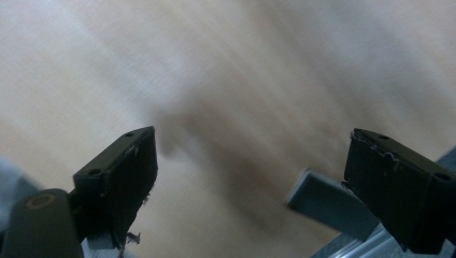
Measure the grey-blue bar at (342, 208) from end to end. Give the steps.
Actual size ≈ 4.2 cm
Opposite edges: (293, 187), (377, 224)
Size in pixels = sqrt((377 - 293)^2 + (224 - 187)^2) = 92 px
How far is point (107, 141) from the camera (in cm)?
11.3
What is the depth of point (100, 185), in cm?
6.0
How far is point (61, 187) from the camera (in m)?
0.121
